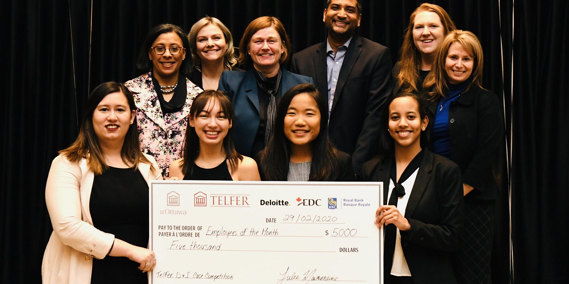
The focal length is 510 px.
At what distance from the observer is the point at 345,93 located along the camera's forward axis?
3.21 meters

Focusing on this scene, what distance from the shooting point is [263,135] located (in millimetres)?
2979

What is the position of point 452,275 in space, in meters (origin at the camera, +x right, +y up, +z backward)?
(0.77, -0.62, -2.36)

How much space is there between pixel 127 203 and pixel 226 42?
151 centimetres

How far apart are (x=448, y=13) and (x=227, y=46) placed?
65.4 inches

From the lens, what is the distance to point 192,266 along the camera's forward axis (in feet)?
7.34

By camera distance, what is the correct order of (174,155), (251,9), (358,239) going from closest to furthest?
(358,239), (174,155), (251,9)

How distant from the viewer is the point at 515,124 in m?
3.68

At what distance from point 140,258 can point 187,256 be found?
0.20m

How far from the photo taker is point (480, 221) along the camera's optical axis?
9.32 feet

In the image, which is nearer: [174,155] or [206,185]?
[206,185]

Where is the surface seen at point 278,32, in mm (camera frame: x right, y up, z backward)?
(-37, 669, -3105)

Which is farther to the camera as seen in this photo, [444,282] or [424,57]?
[424,57]

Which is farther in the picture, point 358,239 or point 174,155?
point 174,155

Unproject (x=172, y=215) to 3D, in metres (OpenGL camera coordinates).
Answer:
(-0.50, -0.33, -2.25)

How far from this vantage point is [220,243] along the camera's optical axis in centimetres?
224

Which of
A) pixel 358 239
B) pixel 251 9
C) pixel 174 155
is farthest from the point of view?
pixel 251 9

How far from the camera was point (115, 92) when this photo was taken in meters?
2.41

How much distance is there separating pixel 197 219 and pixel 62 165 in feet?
2.12

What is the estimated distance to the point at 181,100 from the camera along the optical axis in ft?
10.2

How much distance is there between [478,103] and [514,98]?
0.95m

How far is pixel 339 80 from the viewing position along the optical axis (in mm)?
3232

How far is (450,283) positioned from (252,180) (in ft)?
3.42
